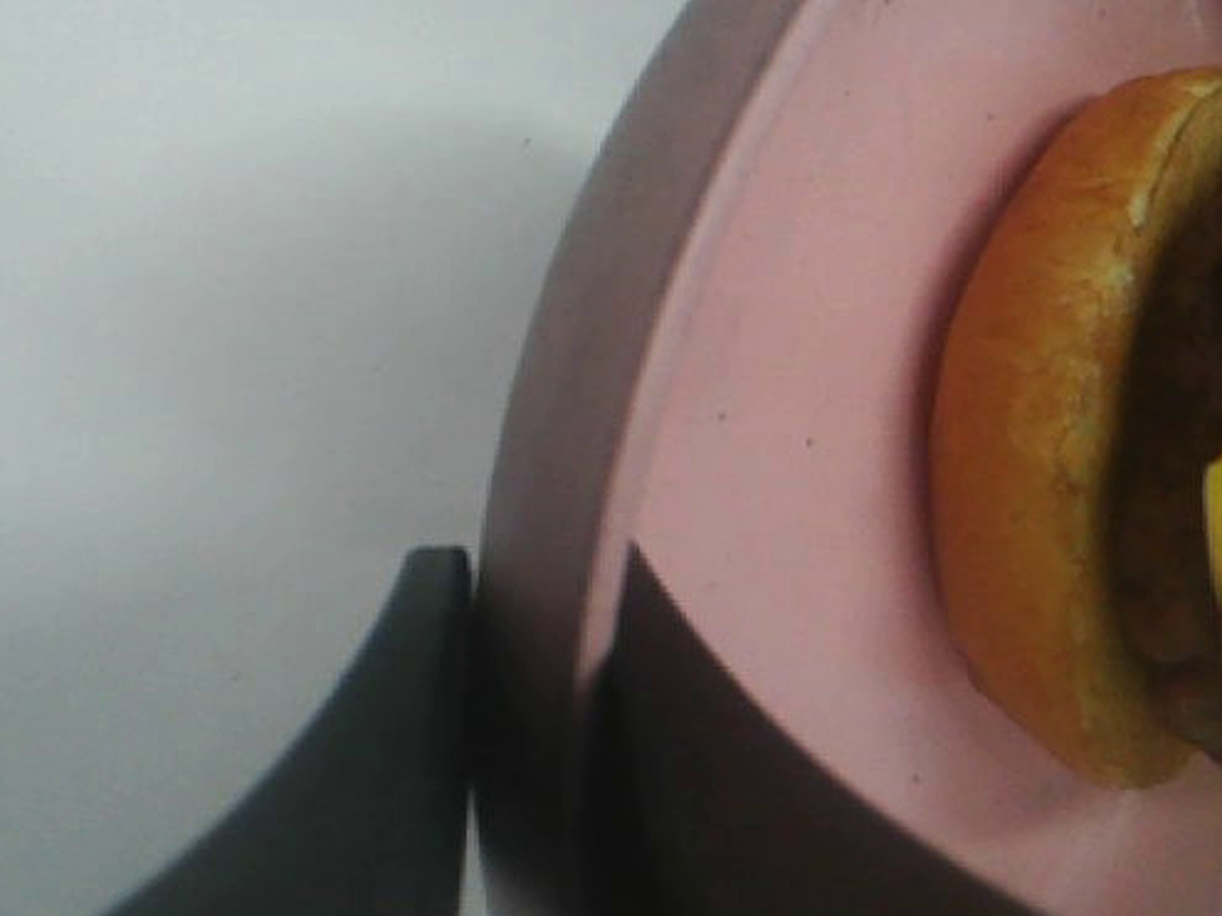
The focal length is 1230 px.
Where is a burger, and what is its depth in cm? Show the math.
Position in the image: (1087, 480)
Endpoints: (1105, 95), (1105, 783)
Span in pixels = 783 - 95 = 688 px
Physical span ≈ 8.7 cm
Depth = focal length · physical span / span in pixels = 1230 · 8.7 / 688 = 15.6 cm
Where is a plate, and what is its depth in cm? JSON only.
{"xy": [791, 332], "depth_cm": 14.5}
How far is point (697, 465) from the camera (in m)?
0.137
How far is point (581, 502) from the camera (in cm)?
9.2
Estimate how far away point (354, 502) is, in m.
0.283
